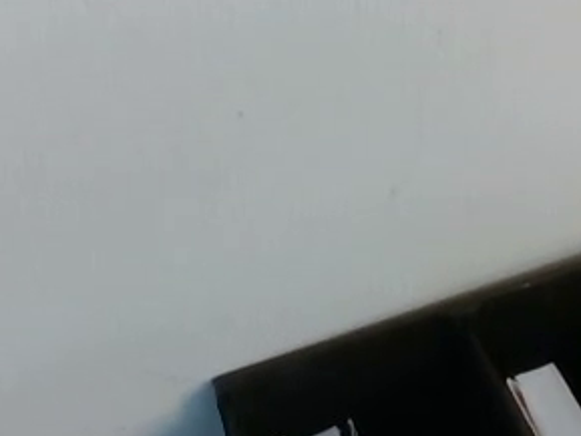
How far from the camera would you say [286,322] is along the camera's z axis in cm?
36.8

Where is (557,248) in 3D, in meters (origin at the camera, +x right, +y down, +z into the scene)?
(0.088, 0.010, 0.394)

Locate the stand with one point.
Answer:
[254, 386]

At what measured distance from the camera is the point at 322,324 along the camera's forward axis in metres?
0.38

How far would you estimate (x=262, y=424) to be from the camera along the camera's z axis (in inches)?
14.91

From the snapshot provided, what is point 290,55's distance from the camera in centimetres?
30.9

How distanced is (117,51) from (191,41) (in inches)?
0.71

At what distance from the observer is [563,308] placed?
1.289 ft

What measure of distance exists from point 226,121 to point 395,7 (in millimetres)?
52

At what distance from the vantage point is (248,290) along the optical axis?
0.35 meters

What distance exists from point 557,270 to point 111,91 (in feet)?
0.54

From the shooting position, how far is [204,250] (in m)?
0.34

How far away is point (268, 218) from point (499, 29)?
0.08 metres

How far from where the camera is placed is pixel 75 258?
32.3 cm

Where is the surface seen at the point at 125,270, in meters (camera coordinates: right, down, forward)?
(-0.045, 0.014, 0.332)
